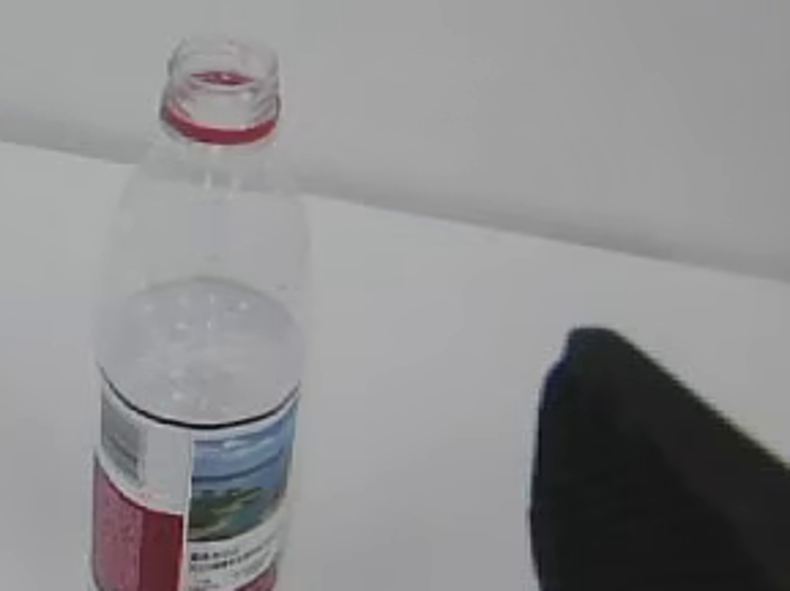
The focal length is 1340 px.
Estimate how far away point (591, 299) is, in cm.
62.3
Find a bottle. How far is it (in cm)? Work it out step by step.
Pixel: (200, 351)
Endpoints: (95, 366), (300, 372)
Size in the image = √((300 - 95)² + (372 - 366)²) = 205 px
Physical size ≈ 6.0 cm
Distance from the camera = focal length · physical size / size in the image = 1340 · 6.0 / 205 = 39.2 cm
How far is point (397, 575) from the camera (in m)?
0.485
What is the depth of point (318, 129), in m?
0.669
